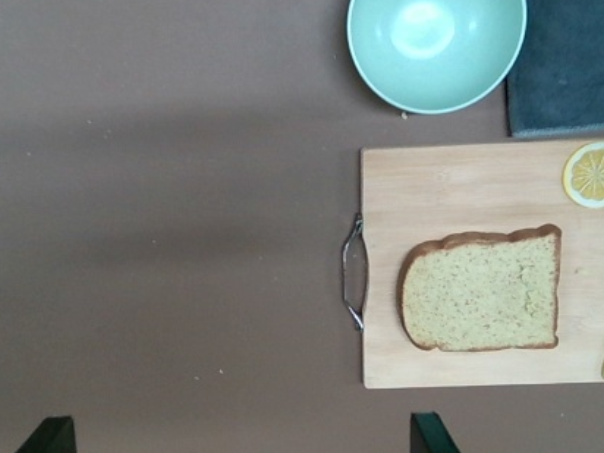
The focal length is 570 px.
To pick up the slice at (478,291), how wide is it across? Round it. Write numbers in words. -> Fourteen centimetres.
